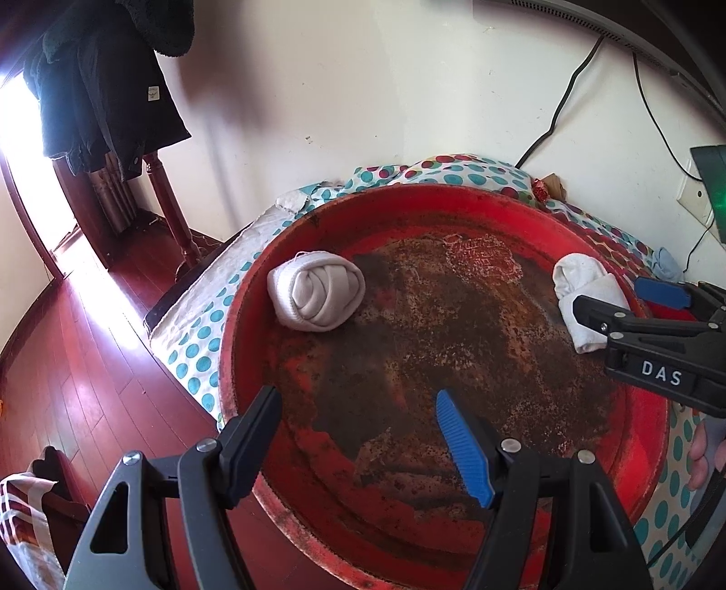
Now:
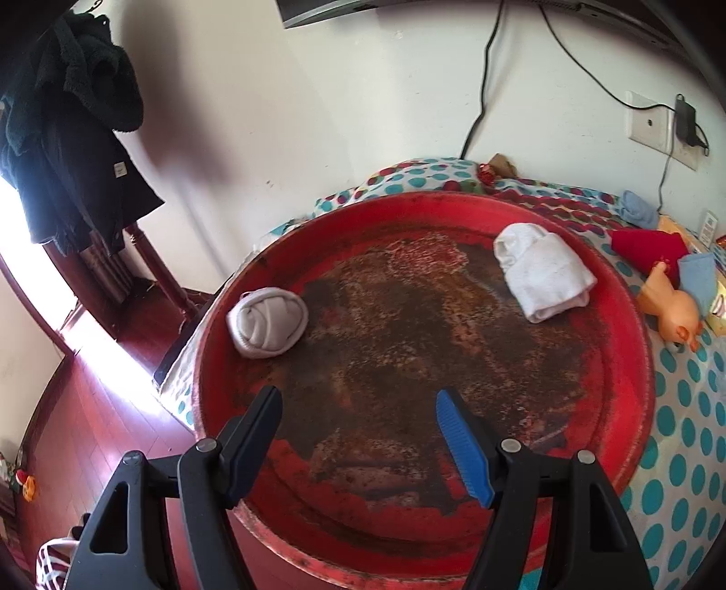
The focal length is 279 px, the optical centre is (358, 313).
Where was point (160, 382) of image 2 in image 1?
[152, 326]
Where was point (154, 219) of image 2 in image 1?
[173, 151]
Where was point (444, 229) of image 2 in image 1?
[500, 235]
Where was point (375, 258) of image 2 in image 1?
[432, 245]
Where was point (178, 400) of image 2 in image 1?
[170, 348]
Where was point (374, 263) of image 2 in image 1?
[431, 251]
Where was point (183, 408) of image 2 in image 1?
[174, 359]
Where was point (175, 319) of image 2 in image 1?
[174, 259]
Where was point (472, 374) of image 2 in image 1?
[523, 391]
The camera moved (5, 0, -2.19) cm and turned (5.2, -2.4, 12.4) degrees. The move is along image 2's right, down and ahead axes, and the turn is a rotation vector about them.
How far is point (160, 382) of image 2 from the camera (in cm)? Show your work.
In image 1: (152, 326)
Lens distortion: too large to triangulate
Estimated depth ≈ 41.4 cm
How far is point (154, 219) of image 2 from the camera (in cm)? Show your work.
In image 1: (173, 151)
Lens distortion: too large to triangulate
Estimated depth ≈ 97.0 cm
